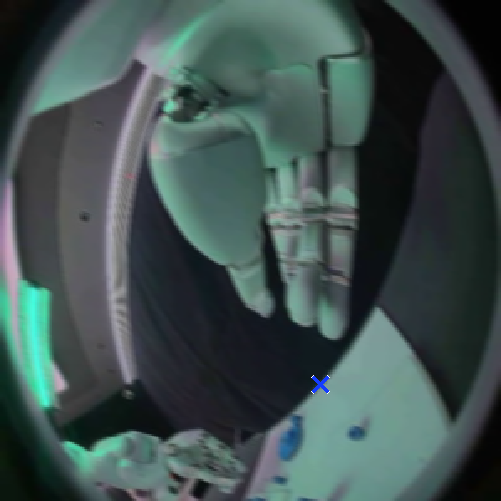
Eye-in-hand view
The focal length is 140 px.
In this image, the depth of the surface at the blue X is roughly 19.9 centimeters.
